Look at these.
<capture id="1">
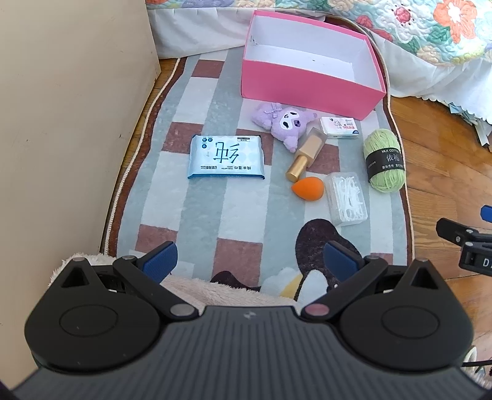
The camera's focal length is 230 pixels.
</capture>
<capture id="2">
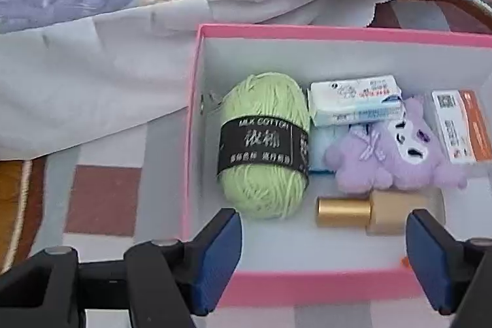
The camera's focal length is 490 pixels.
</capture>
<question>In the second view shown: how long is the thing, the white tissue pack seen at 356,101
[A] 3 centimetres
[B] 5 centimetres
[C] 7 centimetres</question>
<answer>[C]</answer>
